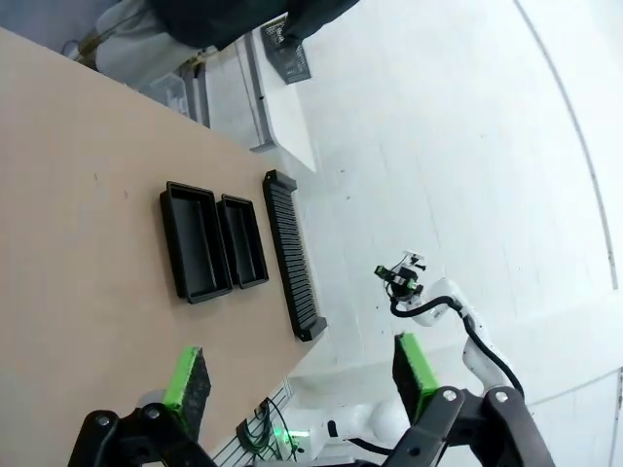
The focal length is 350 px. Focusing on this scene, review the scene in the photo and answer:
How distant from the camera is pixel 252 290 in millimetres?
743

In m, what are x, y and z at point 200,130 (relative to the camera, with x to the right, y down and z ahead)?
(-0.227, -0.220, 0.677)

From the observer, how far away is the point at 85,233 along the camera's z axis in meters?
0.354

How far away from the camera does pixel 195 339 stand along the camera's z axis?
511 millimetres

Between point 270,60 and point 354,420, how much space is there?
140.9 centimetres

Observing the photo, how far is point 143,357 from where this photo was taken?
397 mm

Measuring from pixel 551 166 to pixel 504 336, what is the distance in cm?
104.8

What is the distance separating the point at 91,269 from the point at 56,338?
3.83 inches

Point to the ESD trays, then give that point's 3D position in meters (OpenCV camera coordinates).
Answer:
[196, 240], at (-0.195, 0.005, 0.581)

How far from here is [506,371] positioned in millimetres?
718

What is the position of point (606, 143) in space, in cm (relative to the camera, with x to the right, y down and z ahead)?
(187.6, -59.9, 159.5)

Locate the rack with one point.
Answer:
(293,255)

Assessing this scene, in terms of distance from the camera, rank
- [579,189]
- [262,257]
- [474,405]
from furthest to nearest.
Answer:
[579,189] → [262,257] → [474,405]

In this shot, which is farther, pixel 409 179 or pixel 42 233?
pixel 409 179

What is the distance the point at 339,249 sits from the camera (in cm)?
210.8

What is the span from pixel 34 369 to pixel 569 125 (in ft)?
8.240

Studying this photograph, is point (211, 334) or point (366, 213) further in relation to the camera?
point (366, 213)

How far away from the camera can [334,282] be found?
2108mm

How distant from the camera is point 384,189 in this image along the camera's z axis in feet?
6.705
